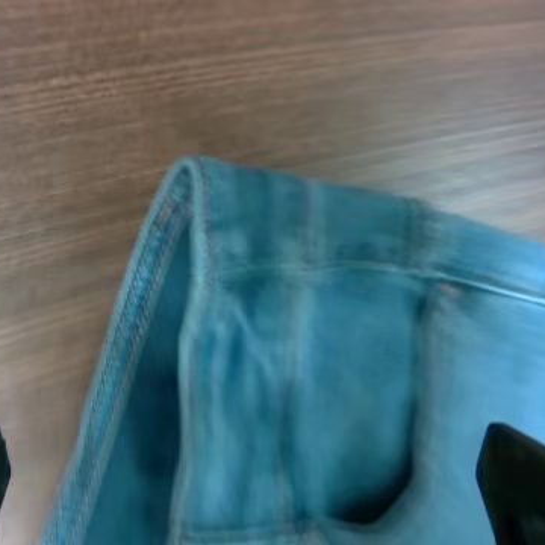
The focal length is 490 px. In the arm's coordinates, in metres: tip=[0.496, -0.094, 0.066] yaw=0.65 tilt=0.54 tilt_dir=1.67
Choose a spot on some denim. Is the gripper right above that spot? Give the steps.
Denim: at (345, 326)
Where the gripper would land: (182, 376)
Offset right in the image: about 0.059 m
Offset up in the image: about 0.015 m
Image right, in the arm's axes = (cos(yaw), sin(yaw)) = (cos(0.65), sin(0.65)) = (0.796, 0.605)
Image up, in the arm's axes = (-sin(yaw), cos(yaw)) = (-0.605, 0.796)
Move = offset right * image right + offset up * image up = 0.059 * (0.796, 0.605) + 0.015 * (-0.605, 0.796) = (0.038, 0.048) m
Target = tip + move = (0.496, -0.094) + (0.038, 0.048) = (0.534, -0.046) m
Distance to move = sqrt(0.038^2 + 0.048^2) = 0.061 m
Lined up (within 0.02 m)? 0.061 >= 0.02, so no
